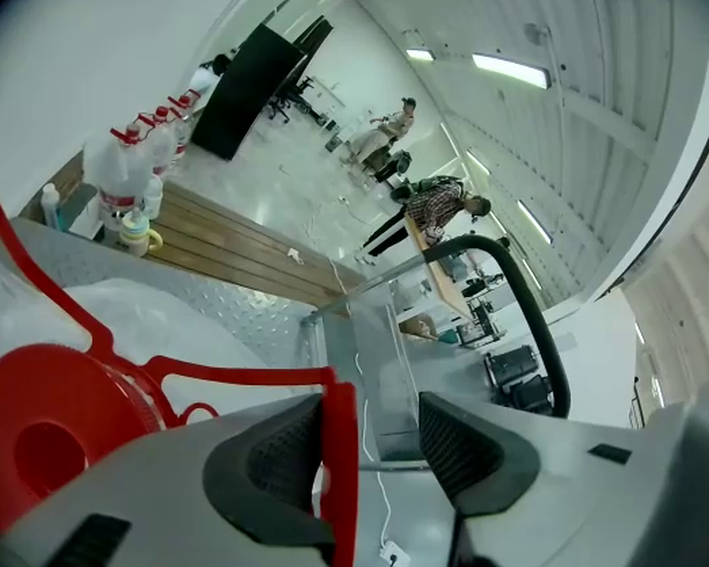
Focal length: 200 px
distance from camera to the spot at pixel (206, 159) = 1.41 meters
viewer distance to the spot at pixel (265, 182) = 1.85 meters
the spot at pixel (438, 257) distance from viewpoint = 0.50 meters
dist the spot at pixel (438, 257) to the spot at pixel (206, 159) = 2.00 meters
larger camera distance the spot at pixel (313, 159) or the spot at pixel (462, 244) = the spot at pixel (313, 159)
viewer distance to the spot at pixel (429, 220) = 2.01 meters
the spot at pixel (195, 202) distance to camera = 1.05 meters
